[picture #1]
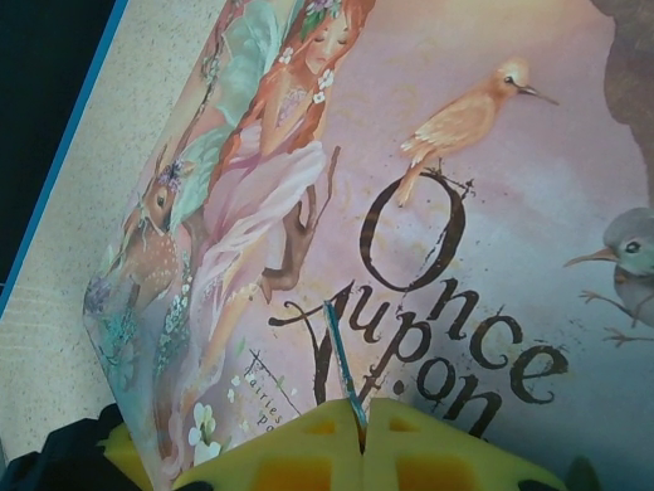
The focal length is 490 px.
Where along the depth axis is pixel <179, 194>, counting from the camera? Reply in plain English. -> The estimated depth of pixel <179, 194> from the camera is 17.8 cm.
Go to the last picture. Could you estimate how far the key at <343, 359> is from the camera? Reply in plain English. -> The key at <343, 359> sits 10.9 cm from the camera.
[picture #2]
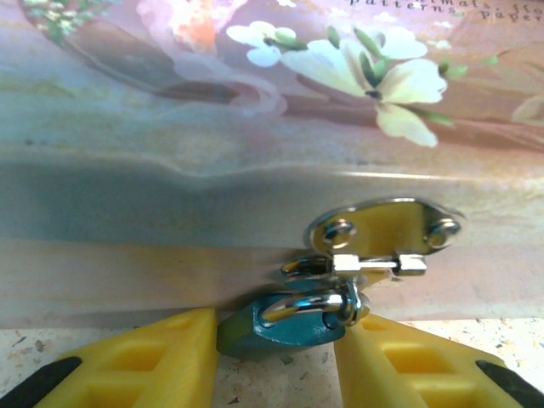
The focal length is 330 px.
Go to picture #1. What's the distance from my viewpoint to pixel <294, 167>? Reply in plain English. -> The camera is separated from pixel <294, 167> by 13.5 cm.
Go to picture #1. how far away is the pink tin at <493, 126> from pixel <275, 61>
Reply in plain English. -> The segment joining pixel <275, 61> and the pink tin at <493, 126> has a length of 8.4 cm.
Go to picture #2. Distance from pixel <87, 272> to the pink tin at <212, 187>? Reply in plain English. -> The pink tin at <212, 187> and pixel <87, 272> are 4.5 cm apart.
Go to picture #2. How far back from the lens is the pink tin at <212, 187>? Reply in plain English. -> The depth of the pink tin at <212, 187> is 4.8 cm.
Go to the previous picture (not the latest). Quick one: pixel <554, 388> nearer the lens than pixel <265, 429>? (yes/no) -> yes
